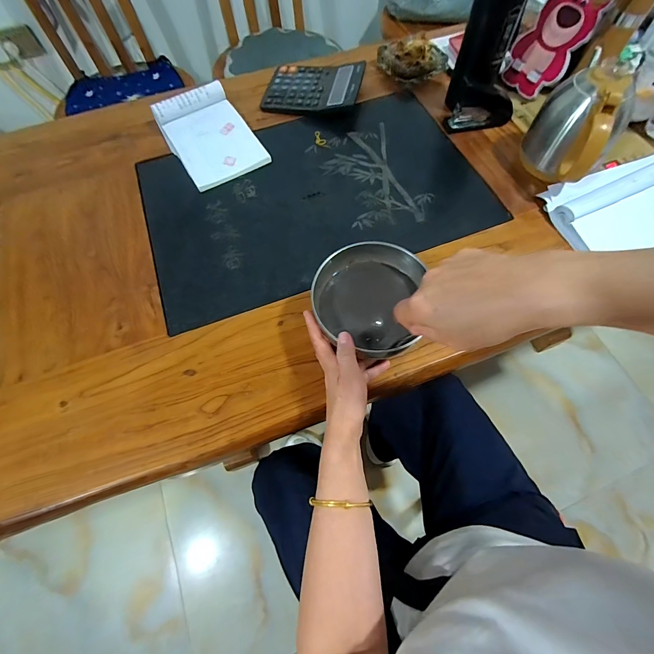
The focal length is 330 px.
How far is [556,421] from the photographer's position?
111.1 centimetres

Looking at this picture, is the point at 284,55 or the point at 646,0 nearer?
the point at 646,0

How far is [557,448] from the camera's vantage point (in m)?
1.089

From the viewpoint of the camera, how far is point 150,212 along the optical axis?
1.952 feet

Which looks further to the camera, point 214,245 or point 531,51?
point 531,51

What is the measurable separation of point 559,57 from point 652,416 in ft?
3.668

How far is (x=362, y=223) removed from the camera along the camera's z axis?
0.582 m

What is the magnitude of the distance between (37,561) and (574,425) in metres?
1.736

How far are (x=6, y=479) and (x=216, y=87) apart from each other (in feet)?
2.488

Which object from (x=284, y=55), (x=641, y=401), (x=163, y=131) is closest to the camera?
(x=163, y=131)

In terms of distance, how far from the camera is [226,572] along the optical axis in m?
0.970

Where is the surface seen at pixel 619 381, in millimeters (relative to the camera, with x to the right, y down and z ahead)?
(977, 181, 1092)

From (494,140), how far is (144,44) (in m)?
1.226

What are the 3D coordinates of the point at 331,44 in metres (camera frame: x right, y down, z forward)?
(0.018, -1.044, 1.208)

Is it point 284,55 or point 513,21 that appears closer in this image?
point 513,21

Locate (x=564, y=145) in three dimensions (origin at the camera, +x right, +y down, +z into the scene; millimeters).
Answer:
(396, -303, 546)

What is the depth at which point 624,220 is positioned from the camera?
24.76 inches

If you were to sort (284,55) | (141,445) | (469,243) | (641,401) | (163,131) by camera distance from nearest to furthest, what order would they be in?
(141,445) < (469,243) < (163,131) < (641,401) < (284,55)

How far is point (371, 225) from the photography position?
57.7cm

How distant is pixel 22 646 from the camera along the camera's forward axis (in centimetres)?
94.3

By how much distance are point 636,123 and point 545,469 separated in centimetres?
98.6

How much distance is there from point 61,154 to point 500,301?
89.6cm

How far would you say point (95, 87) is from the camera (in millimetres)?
1124
